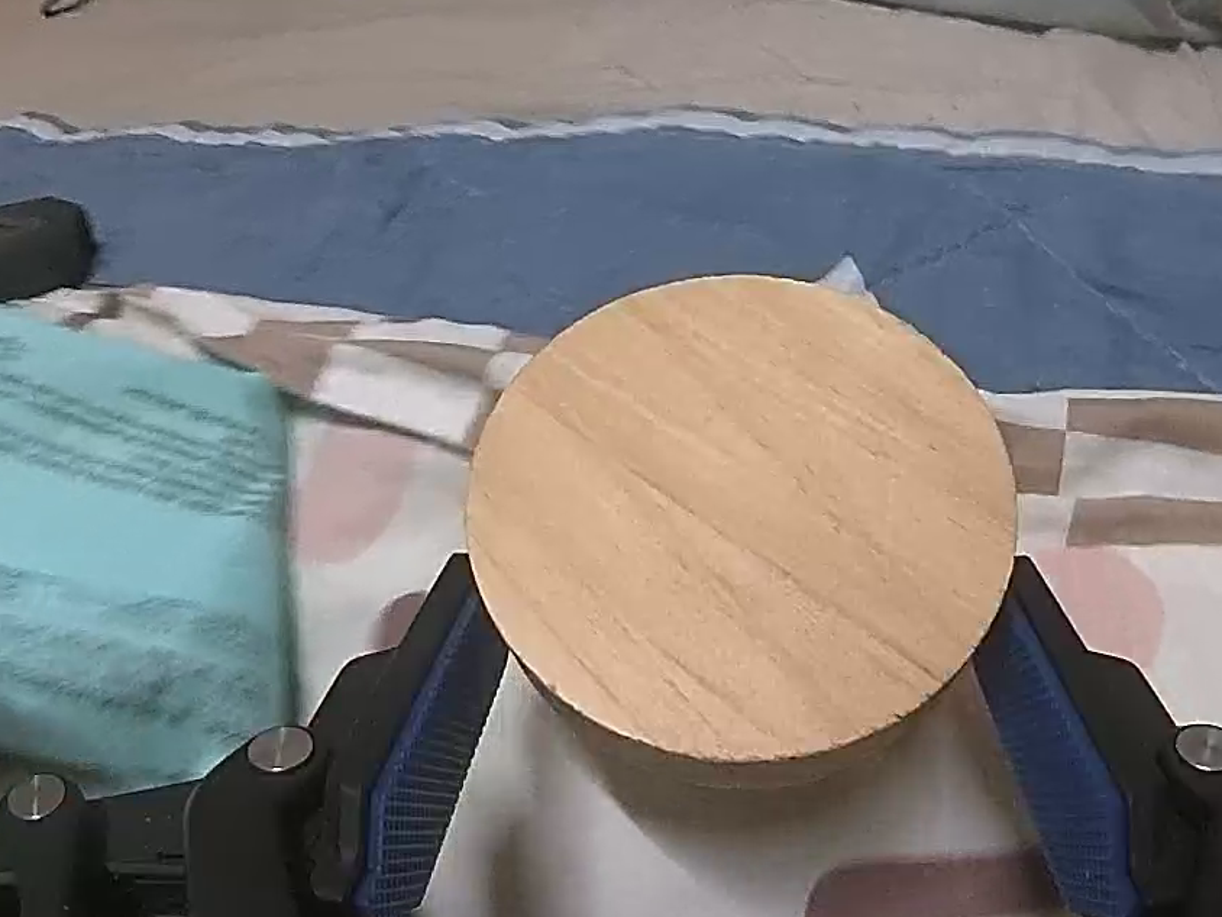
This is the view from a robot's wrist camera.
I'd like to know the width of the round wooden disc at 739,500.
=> 6.5 centimeters
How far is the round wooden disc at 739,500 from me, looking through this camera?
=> 10.2 centimeters
